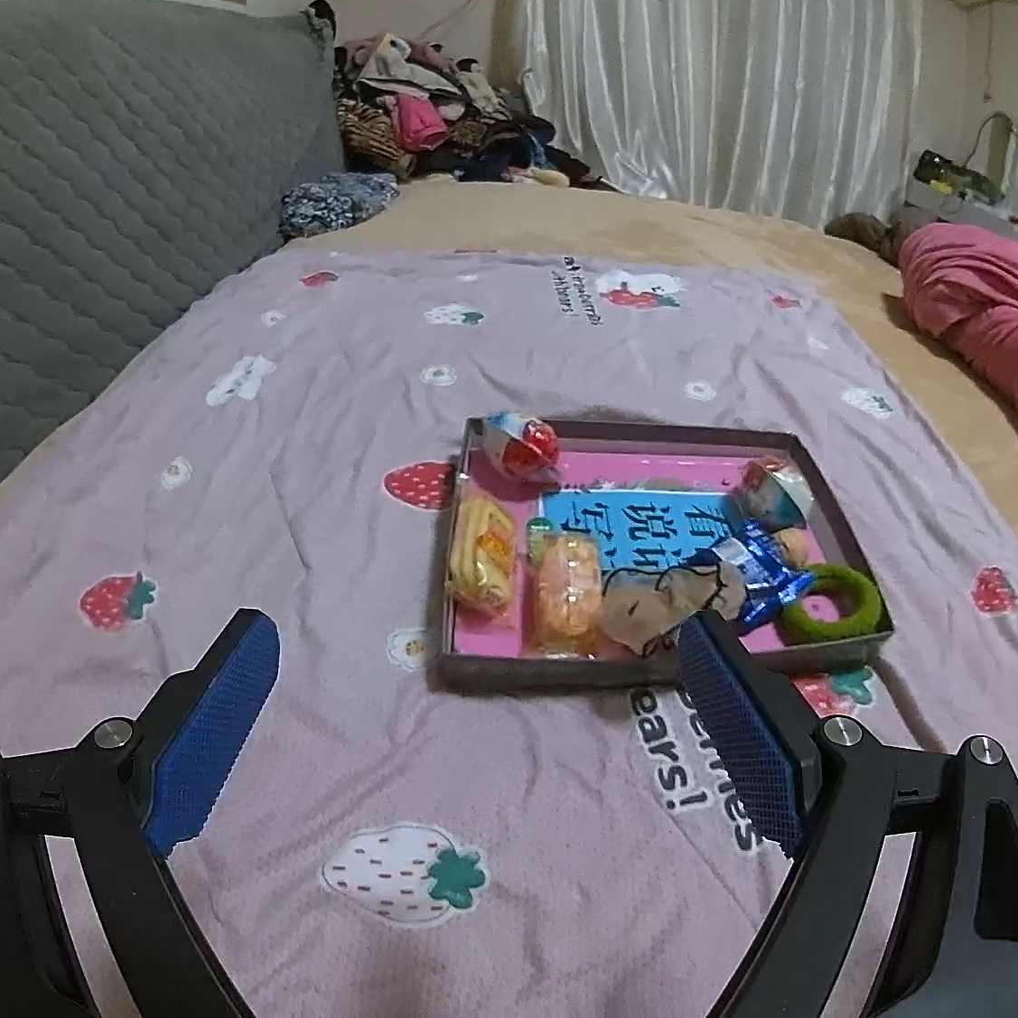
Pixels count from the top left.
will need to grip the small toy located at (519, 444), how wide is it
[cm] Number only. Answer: 5.9
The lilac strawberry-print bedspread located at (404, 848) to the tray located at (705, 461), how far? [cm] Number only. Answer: 39.3
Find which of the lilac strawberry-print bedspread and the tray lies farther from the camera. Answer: tray
